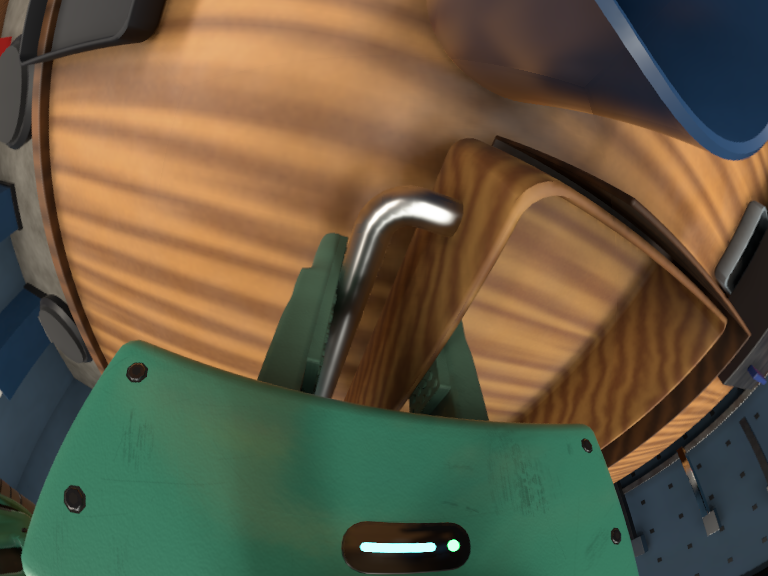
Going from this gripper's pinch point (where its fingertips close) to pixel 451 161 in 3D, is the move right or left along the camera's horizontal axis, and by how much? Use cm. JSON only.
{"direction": "right", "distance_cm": 2.9}

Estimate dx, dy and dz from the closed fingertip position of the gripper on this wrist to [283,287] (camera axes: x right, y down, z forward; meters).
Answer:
(-0.055, 0.017, 0.021)

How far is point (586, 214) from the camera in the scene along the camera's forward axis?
0.125 meters

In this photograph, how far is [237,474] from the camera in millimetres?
31

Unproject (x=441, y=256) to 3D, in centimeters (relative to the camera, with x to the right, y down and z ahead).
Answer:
(1.8, -1.0, 8.9)

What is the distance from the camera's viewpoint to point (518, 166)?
2.46 inches

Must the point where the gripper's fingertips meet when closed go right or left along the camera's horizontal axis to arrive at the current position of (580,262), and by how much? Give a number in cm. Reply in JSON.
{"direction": "right", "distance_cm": 11.4}

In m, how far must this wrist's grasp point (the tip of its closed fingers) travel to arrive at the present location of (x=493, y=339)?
0.092

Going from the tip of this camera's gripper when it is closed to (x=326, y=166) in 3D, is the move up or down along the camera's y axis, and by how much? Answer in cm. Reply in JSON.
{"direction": "up", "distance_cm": 3.9}

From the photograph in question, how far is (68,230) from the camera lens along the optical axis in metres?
0.135

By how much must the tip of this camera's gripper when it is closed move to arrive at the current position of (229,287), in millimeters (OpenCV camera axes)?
(-92, 17, 21)

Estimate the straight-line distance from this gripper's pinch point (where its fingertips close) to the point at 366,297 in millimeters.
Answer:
51

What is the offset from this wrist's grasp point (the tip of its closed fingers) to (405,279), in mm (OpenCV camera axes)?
(12, 14, -19)

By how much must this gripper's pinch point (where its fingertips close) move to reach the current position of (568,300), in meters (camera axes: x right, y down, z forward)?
(0.116, 0.025, 0.012)

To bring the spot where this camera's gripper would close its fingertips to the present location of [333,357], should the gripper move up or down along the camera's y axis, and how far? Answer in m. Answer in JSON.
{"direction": "down", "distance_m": 0.044}

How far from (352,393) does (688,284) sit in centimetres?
18.5

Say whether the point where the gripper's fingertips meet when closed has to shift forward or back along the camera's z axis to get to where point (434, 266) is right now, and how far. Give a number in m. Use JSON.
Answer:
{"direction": "back", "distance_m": 0.052}

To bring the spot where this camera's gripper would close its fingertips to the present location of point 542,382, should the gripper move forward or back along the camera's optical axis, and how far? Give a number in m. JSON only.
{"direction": "forward", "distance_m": 0.059}

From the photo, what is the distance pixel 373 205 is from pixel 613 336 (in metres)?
0.193

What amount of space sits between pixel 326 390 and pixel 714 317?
21.0cm
